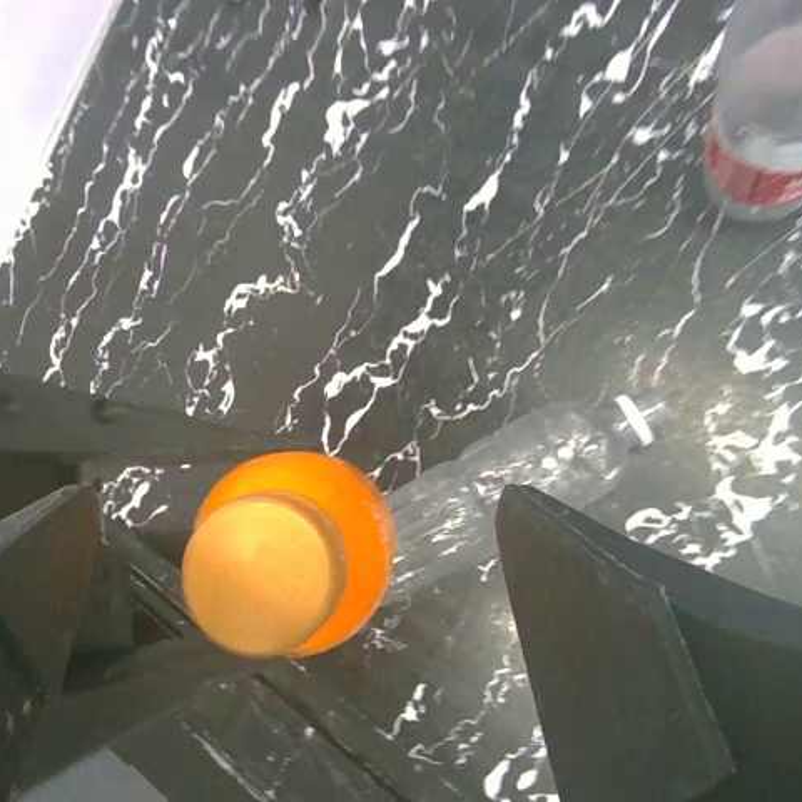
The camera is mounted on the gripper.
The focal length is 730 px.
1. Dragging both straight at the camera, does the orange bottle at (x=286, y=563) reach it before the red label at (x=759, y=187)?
Yes
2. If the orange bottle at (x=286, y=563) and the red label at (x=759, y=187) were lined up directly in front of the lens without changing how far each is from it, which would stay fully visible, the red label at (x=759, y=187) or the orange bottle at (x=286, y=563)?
The orange bottle
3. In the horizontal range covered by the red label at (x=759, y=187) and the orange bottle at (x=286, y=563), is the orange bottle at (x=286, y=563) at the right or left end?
Left
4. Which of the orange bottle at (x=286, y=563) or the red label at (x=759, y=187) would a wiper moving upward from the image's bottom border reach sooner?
The orange bottle
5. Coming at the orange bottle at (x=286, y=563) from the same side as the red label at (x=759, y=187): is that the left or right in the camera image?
Right
